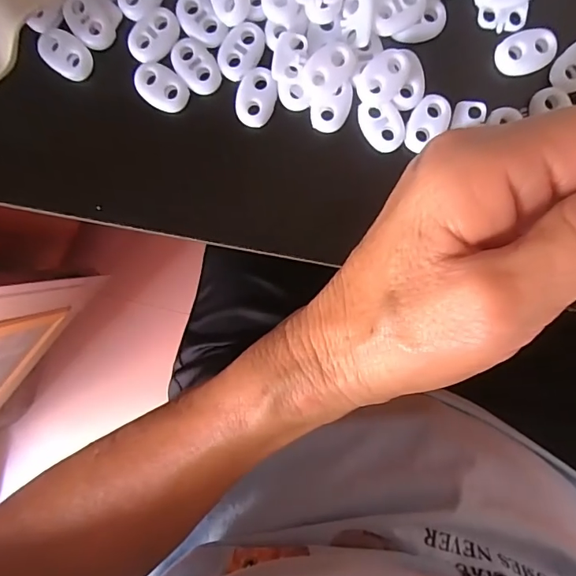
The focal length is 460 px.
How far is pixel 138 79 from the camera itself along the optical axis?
0.188 metres

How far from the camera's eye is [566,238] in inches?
4.28

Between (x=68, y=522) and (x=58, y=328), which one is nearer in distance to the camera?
(x=68, y=522)

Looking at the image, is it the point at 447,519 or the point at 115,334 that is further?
the point at 115,334

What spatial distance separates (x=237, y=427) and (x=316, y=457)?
0.384ft

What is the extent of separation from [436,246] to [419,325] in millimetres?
21

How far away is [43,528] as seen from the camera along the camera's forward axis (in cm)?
18.3

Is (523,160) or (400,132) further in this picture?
(400,132)

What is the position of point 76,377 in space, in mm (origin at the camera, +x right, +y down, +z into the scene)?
(-497, 211, 1078)

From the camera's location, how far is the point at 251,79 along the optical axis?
0.608 ft

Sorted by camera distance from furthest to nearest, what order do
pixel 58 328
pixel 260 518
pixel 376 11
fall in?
pixel 58 328, pixel 260 518, pixel 376 11

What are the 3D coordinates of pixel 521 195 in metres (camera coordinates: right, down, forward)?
(0.060, -0.024, 0.118)

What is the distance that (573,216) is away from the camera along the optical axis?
0.110m

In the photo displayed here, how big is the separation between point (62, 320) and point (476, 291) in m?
0.836

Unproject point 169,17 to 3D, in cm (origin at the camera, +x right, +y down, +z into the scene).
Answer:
(-4.7, -10.7, 18.6)

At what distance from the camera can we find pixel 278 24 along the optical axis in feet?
0.601

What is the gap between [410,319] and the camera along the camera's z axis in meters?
0.124

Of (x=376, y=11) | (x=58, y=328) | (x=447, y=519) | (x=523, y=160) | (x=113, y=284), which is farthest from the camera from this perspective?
(x=113, y=284)

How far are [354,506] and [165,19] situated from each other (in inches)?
9.55

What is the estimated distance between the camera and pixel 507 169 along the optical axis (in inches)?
4.54

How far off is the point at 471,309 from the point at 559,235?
2.7cm

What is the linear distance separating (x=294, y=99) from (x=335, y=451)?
18.6 centimetres

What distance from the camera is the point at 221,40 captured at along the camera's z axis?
186mm
